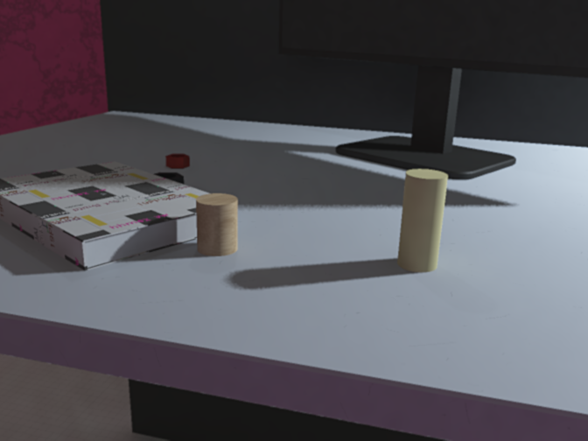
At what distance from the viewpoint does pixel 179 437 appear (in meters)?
1.37

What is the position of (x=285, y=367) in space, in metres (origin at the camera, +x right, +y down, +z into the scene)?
(-0.004, 0.079, 0.299)

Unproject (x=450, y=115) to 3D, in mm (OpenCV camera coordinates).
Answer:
(219, -148, 783)

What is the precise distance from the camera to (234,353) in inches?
12.11

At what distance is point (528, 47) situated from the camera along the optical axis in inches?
26.49

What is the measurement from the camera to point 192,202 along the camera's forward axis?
1.613ft

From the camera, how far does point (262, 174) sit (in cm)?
68.9

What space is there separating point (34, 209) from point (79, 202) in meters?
0.04

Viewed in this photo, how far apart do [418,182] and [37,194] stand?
33.1cm

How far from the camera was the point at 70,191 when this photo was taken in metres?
0.51

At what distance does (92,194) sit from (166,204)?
0.07 m

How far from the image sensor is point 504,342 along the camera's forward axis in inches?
12.79

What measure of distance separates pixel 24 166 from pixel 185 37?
485 millimetres

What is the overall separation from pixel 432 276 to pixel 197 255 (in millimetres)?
180

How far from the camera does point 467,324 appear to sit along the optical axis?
34.5 centimetres

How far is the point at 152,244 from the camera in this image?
444mm

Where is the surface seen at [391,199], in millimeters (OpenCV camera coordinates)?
(105, -22, 600)
